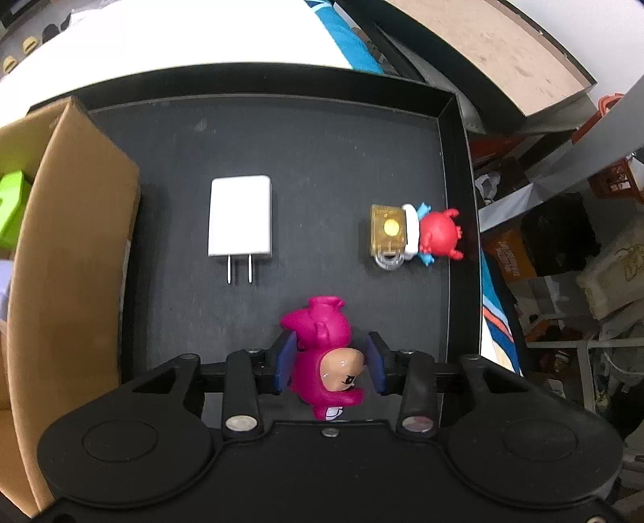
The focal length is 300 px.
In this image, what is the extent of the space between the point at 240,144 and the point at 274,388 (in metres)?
0.168

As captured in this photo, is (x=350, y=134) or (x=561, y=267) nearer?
(x=350, y=134)

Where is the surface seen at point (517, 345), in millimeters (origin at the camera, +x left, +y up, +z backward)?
(-349, -150, -472)

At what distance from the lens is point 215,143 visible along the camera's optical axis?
193mm

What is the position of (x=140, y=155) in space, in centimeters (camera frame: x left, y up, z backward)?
(14.6, 8.5, -18.6)

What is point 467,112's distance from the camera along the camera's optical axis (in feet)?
0.838

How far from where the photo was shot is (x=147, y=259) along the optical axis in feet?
0.564

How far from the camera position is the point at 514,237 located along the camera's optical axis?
1.705 ft

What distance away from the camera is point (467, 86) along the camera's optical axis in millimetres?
243

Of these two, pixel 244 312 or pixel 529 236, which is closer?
pixel 244 312

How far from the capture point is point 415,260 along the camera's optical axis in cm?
19.3

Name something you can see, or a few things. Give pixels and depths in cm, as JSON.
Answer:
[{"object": "white charger", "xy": [240, 219], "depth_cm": 16.4}, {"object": "black tray", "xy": [459, 169], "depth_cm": 18.9}, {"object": "pink figurine", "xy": [324, 354], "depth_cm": 12.4}, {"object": "red figurine", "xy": [436, 233], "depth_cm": 17.3}]

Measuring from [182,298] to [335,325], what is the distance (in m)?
0.103

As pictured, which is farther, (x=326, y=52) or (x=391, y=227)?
(x=326, y=52)

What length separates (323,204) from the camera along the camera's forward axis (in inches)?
7.59

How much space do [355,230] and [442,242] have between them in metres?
0.056

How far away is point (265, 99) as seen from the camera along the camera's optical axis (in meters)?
0.204

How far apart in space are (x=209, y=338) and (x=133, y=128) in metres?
0.182
